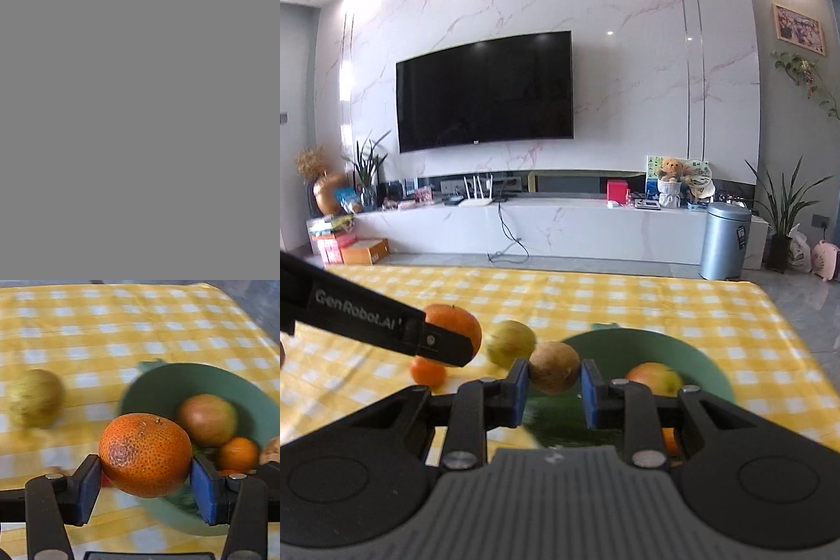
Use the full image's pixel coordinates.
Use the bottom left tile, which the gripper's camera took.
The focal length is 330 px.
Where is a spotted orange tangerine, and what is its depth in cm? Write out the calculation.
Location: (145, 454)
Edge pixels: (98, 443), (189, 467)
Size in the image = √((189 − 98)² + (467 − 443)²) = 94 px
Actual size ≈ 4.2 cm
Depth = focal length × actual size ÷ size in the image = 330 × 4.2 ÷ 94 = 14.7 cm
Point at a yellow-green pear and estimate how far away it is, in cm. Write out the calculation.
Location: (35, 397)
Edge pixels: (34, 369), (38, 428)
Size in the image = √((38 − 34)² + (428 − 369)²) = 59 px
Actual size ≈ 6.1 cm
Depth = focal length × actual size ÷ size in the image = 330 × 6.1 ÷ 59 = 34.1 cm
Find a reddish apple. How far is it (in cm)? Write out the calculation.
Location: (207, 420)
Edge pixels: (191, 396), (226, 442)
Size in the image = √((226 − 191)² + (442 − 396)²) = 58 px
Actual size ≈ 6.3 cm
Depth = focal length × actual size ÷ size in the image = 330 × 6.3 ÷ 58 = 35.8 cm
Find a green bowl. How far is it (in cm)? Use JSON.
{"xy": [275, 410], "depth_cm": 35.2}
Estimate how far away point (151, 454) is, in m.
0.135
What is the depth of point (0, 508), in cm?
8.9
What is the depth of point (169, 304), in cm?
62.3
